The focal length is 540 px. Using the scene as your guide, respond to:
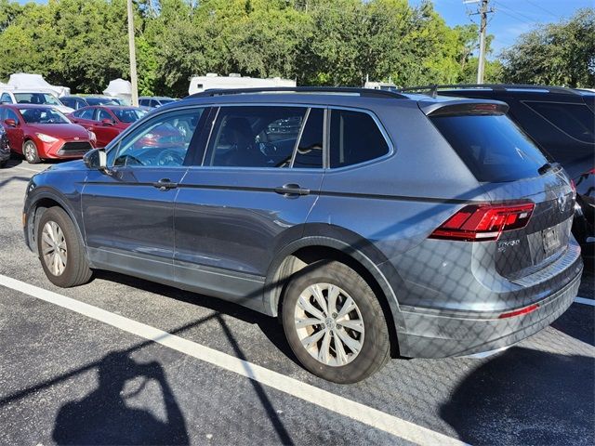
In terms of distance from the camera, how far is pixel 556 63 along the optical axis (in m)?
33.0

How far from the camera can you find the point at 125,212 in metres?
4.33

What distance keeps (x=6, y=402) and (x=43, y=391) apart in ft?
0.65

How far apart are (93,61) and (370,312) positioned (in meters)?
56.8

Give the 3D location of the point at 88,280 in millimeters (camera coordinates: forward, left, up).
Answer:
(5082, 1960, -537)

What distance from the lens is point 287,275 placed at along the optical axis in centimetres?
352

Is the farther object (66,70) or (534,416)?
(66,70)

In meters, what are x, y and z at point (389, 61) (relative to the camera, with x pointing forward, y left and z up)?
(41.34, -7.00, 12.32)

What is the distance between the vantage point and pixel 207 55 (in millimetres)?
46594

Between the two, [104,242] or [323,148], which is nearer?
[323,148]

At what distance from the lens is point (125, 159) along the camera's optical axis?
455 cm

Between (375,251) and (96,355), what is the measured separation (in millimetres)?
2086

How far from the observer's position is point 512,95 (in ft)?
19.1

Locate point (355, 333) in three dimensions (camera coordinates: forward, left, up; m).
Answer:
(3.26, -0.35, -0.66)

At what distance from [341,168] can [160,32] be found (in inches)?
2436

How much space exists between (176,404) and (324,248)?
126 cm

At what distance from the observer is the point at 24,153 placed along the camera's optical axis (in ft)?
47.6

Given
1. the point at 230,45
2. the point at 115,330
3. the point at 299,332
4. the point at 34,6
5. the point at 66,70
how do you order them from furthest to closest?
the point at 34,6 > the point at 66,70 > the point at 230,45 > the point at 115,330 > the point at 299,332

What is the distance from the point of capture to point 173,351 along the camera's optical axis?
12.4ft

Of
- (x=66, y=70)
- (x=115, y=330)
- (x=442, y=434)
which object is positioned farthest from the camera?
(x=66, y=70)

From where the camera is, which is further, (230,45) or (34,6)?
(34,6)

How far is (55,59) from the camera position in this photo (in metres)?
56.2

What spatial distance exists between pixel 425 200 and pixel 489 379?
1385 mm
